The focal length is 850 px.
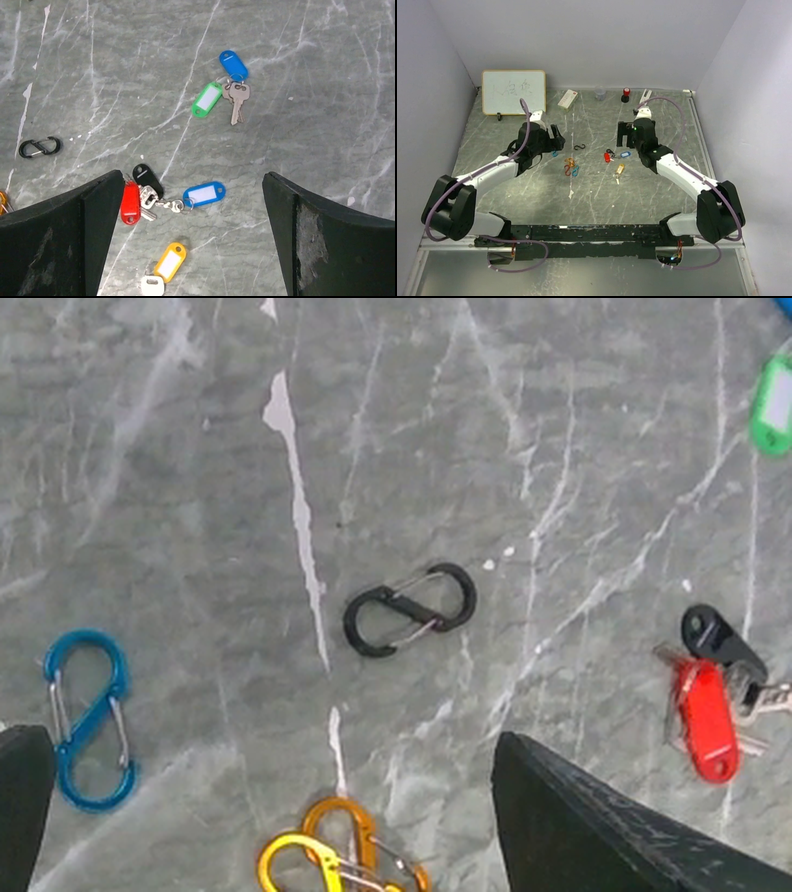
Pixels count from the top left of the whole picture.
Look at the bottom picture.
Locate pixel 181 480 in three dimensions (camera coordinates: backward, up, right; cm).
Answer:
(-26.3, 3.6, -6.7)

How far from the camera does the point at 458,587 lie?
304mm

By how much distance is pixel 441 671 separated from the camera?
0.294 m

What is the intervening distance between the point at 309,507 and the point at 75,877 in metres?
0.136

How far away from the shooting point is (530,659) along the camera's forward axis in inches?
12.28

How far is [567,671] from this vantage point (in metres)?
0.319

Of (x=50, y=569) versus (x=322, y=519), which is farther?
(x=322, y=519)

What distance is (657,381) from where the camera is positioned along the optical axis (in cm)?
36.9

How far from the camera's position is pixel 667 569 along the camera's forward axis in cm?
35.1

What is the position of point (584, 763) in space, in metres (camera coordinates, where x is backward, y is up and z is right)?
(-0.315, -0.061, 0.068)

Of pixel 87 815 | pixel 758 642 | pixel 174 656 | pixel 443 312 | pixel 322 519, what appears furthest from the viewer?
pixel 758 642

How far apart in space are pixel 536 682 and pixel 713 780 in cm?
8.7

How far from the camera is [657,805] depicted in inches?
12.86

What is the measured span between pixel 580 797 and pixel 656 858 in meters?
0.019

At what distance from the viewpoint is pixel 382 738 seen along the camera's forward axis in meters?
0.279

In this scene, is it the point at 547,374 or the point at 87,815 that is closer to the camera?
the point at 87,815

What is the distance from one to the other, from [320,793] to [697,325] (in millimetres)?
264

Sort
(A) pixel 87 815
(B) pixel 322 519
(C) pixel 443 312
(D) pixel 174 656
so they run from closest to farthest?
(A) pixel 87 815 < (D) pixel 174 656 < (B) pixel 322 519 < (C) pixel 443 312

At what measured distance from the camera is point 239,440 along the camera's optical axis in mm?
275

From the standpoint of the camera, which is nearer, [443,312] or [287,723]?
[287,723]

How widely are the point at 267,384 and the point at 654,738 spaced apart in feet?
0.636

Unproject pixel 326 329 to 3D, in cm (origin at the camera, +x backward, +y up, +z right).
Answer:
(-29.9, 9.2, -2.5)

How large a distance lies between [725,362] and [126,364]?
26.1 centimetres
